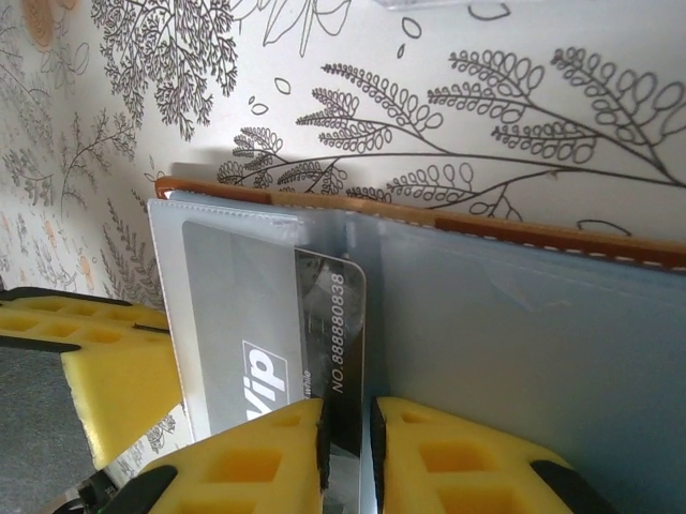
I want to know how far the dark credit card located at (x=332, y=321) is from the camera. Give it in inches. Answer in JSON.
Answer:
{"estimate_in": 3.3}
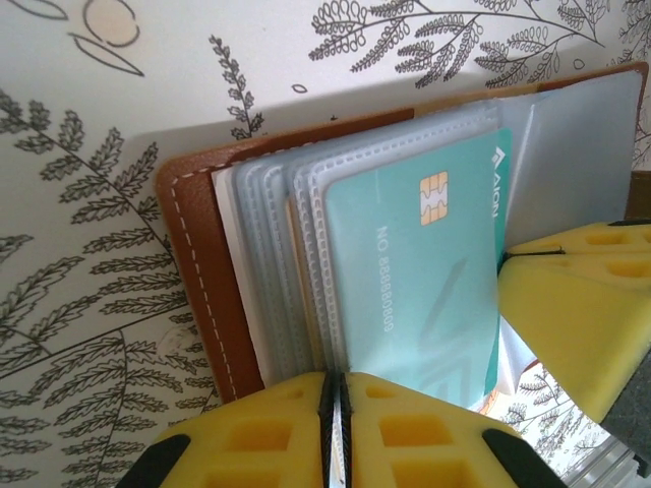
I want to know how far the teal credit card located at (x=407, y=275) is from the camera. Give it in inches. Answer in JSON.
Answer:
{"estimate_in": 3.5}
